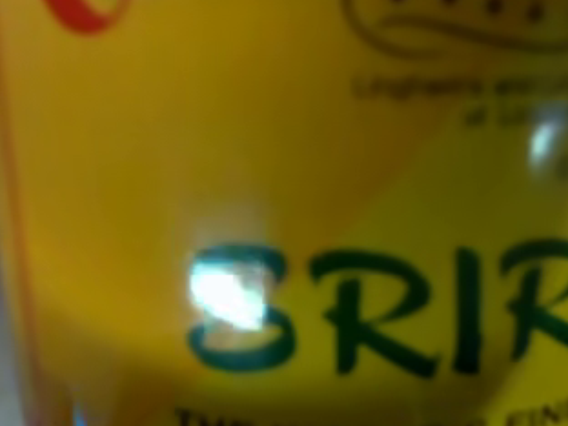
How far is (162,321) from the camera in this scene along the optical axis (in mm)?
51

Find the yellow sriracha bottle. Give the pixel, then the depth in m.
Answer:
(350, 237), 0.048 m

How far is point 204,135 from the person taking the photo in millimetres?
48

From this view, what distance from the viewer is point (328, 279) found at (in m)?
0.048

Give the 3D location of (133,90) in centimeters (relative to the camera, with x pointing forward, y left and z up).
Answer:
(4.9, 1.2, 1.0)

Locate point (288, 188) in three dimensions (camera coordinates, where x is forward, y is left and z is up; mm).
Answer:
(48, 0, 2)

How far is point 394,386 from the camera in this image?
0.161 ft

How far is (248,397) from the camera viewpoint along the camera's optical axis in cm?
5.0

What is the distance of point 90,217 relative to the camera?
0.052 meters

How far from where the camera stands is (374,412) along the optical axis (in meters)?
0.049

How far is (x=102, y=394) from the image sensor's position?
54 mm
